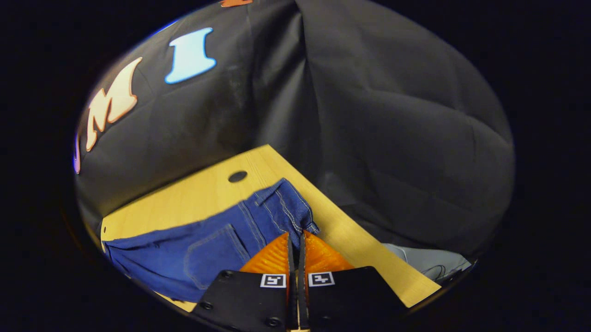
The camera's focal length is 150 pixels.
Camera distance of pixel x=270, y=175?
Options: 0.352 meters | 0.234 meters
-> 0.352 meters
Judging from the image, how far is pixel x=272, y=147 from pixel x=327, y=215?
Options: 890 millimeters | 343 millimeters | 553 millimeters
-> 343 millimeters
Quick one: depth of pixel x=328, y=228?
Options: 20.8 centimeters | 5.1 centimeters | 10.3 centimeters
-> 20.8 centimeters
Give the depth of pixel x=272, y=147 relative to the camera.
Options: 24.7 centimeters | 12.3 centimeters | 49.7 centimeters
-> 49.7 centimeters
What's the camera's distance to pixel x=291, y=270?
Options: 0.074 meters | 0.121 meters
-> 0.074 meters
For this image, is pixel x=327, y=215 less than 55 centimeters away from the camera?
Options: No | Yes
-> Yes
